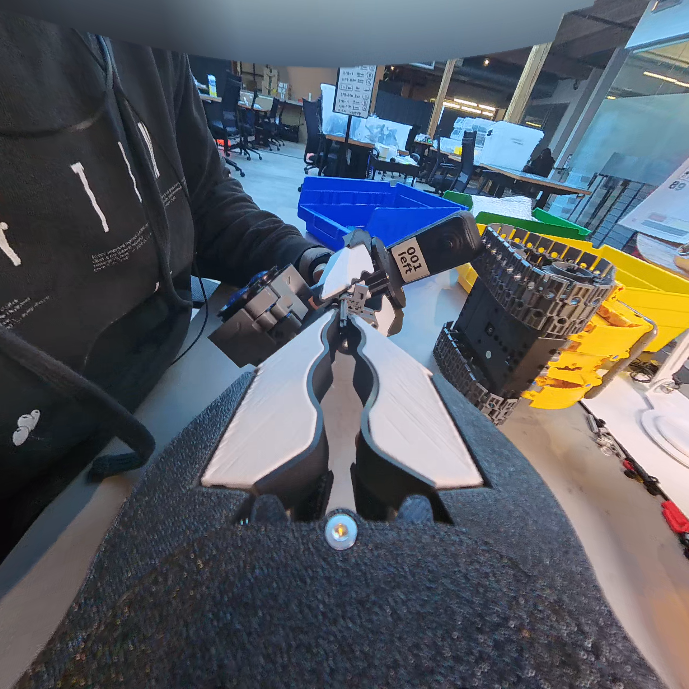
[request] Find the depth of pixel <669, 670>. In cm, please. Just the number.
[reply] 15.7
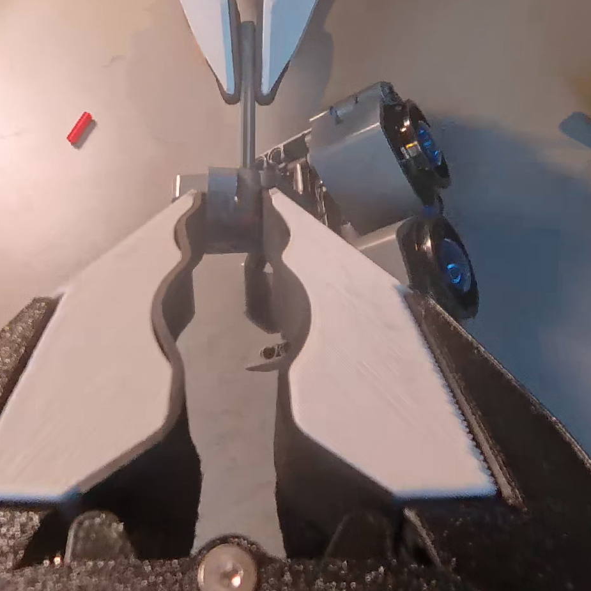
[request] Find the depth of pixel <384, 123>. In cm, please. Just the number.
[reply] 13.9
